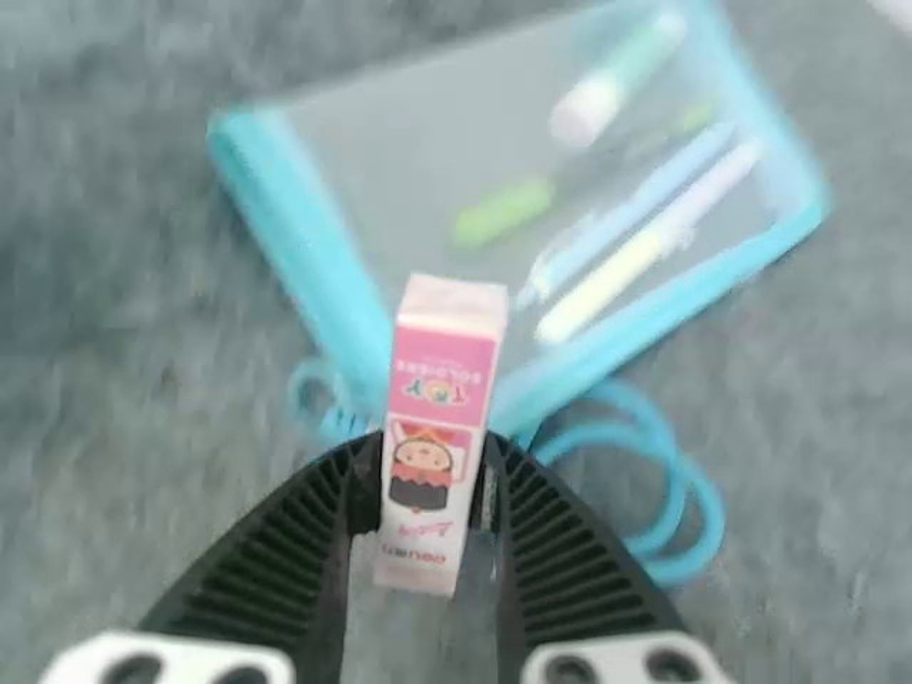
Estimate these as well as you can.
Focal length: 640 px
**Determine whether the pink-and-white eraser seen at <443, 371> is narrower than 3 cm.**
Yep.

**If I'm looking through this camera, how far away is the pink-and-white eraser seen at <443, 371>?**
Depth: 10.4 cm.

